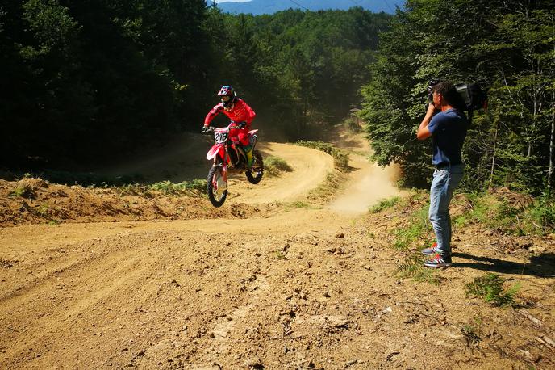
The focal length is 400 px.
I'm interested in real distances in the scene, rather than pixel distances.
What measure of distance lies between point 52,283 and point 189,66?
127 ft

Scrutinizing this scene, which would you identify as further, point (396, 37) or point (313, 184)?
point (396, 37)

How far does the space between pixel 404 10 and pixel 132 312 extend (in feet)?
91.3

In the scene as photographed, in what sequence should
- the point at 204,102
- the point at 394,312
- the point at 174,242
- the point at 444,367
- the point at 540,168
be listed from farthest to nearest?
the point at 204,102 → the point at 540,168 → the point at 174,242 → the point at 394,312 → the point at 444,367

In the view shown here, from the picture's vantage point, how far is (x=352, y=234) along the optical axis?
7.71 m

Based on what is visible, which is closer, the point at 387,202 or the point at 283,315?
the point at 283,315

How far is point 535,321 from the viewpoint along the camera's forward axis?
407cm

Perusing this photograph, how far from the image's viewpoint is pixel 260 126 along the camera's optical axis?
54.7 meters

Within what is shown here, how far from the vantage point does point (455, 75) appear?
15641 millimetres

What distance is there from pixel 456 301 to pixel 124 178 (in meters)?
18.1

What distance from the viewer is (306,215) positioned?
1163 centimetres

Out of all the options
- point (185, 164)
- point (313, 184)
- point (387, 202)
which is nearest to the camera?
point (387, 202)

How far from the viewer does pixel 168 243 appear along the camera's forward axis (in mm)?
6844

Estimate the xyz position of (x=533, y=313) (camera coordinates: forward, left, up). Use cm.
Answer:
(422, -273, -137)

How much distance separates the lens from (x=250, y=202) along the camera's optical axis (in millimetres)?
16922

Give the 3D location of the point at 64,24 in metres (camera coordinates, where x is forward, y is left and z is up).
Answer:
(21.97, 11.78, 8.87)

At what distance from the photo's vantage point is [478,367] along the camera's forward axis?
138 inches

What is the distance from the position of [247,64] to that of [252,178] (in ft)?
144

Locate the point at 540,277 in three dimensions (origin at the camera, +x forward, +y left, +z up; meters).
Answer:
(5.02, -3.32, -1.17)

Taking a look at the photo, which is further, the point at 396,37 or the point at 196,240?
the point at 396,37

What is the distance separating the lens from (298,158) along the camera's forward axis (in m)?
27.3

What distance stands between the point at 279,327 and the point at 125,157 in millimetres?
27884

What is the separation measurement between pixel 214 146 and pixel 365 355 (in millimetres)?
5866
